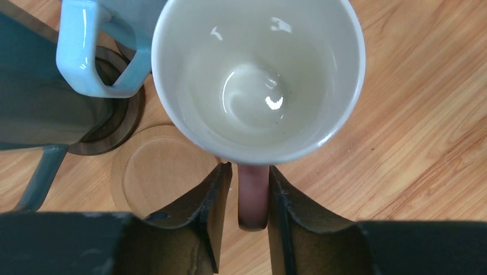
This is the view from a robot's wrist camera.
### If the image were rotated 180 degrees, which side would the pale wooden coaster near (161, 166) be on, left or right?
right

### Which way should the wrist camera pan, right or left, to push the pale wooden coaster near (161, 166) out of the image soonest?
right

